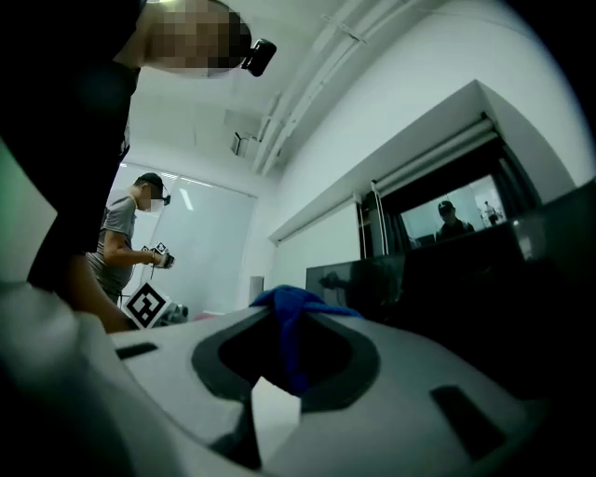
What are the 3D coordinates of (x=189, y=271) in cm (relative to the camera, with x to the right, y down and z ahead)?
(-116.1, 39.6, 136.3)

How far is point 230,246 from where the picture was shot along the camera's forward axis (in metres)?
1.66

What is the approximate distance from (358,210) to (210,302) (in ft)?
5.59

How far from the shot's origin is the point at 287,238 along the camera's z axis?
1.67m

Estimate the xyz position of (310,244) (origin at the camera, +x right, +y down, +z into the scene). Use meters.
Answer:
(0.153, 0.068, 1.179)

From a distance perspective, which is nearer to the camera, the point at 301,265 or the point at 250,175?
the point at 301,265

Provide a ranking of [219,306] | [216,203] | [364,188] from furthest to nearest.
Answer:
[216,203], [219,306], [364,188]

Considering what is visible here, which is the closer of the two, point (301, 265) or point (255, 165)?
point (301, 265)

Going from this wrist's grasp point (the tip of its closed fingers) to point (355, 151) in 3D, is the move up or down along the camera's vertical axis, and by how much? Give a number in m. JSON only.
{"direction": "up", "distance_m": 0.540}

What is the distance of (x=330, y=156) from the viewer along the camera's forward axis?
0.94m

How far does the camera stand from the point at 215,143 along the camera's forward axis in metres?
1.89

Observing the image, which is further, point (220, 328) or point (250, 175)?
point (250, 175)

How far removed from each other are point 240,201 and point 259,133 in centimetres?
100.6

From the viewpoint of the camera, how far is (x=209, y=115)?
1.71m

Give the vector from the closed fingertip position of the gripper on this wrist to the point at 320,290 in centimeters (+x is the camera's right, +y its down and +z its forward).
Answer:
(7.9, 8.3, 23.5)

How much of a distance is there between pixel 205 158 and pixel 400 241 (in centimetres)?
250.1

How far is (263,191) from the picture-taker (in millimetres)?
2057

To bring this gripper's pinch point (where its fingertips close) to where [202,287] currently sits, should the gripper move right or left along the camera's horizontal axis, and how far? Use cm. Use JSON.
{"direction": "left", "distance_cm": 100.6}

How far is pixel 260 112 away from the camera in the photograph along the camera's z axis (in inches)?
69.98

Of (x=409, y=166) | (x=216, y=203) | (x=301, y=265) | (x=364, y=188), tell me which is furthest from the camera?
(x=216, y=203)

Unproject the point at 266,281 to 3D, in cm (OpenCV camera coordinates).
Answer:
(-32.4, 57.4, 172.2)

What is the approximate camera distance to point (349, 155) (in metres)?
0.74

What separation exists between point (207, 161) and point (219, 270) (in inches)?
62.08

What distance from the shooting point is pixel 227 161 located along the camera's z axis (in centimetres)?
190.6

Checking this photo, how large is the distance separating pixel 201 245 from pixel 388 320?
1808 mm

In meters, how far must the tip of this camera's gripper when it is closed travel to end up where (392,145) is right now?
0.78

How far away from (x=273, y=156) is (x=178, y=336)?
208.0cm
